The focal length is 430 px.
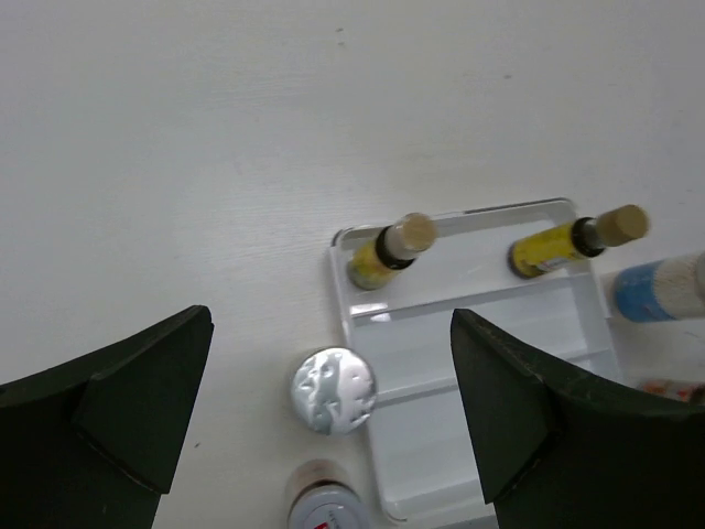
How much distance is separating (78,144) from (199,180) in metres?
0.12

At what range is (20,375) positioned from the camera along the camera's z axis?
0.39 m

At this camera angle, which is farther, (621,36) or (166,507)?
(621,36)

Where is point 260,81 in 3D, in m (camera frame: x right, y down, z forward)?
(-0.092, -0.207, 0.475)

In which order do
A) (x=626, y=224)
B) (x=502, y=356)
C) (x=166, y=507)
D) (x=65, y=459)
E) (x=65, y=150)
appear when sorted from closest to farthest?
(x=65, y=459)
(x=502, y=356)
(x=626, y=224)
(x=166, y=507)
(x=65, y=150)

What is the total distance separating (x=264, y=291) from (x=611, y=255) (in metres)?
0.40

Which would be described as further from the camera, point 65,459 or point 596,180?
point 596,180

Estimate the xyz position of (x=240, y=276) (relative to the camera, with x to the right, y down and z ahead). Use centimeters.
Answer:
(-10.3, 0.7, 43.2)

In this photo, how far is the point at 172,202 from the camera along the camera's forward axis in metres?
0.43

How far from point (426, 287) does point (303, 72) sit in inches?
10.87

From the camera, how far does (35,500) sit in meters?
0.07

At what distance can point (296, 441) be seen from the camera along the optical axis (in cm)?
41.2

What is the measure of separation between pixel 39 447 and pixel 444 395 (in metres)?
0.41

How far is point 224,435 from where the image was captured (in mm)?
403

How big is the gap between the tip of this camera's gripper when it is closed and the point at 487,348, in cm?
5.7

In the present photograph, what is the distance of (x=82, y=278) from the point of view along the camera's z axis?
40.9 centimetres

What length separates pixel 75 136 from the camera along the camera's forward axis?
1.422 ft

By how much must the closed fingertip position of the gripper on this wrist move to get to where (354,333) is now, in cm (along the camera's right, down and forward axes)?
(1.5, 4.6, 27.4)

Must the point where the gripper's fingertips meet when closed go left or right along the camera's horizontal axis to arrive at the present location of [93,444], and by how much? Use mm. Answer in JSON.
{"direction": "left", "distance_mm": 43}

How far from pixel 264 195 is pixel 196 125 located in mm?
105

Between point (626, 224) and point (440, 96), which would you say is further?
point (440, 96)

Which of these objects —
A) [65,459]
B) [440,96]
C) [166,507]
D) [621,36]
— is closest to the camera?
[65,459]

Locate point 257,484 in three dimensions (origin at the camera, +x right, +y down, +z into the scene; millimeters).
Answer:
(-81, 200, 400)

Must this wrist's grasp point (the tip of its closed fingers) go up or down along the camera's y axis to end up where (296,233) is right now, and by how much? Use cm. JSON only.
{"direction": "up", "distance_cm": 5.4}

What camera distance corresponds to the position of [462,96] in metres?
0.51

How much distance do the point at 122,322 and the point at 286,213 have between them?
7.50 inches

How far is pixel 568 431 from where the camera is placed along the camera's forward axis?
7.1 cm
